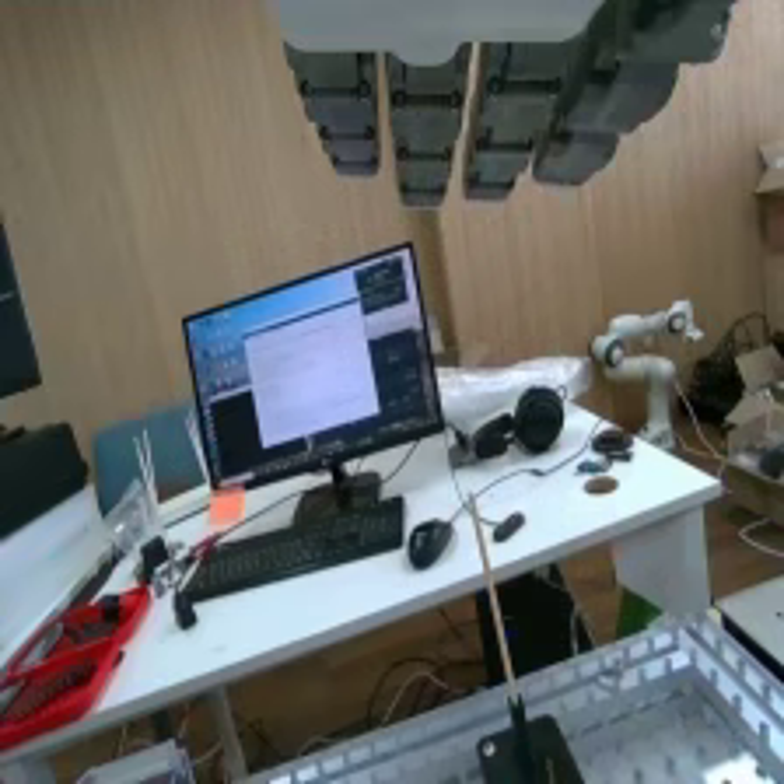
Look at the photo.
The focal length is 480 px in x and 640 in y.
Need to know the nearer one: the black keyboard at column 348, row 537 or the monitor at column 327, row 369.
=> black keyboard
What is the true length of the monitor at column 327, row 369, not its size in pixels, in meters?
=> 0.528
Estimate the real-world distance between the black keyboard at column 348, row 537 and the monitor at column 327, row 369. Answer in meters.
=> 0.296
